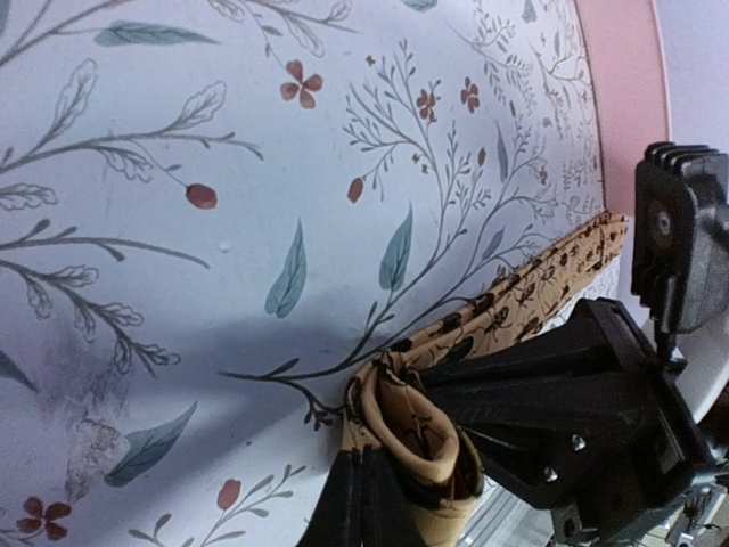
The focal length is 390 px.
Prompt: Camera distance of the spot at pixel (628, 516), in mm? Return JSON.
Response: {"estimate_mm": 93}

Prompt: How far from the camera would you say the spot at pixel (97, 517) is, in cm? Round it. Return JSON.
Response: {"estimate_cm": 7}

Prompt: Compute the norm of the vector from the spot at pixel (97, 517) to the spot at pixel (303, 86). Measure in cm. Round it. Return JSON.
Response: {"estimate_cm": 13}

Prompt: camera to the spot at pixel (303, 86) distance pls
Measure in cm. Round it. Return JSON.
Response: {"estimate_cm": 10}

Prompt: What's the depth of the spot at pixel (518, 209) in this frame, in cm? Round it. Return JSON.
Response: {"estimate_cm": 21}

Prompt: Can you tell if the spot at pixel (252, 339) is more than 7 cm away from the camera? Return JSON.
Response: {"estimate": true}

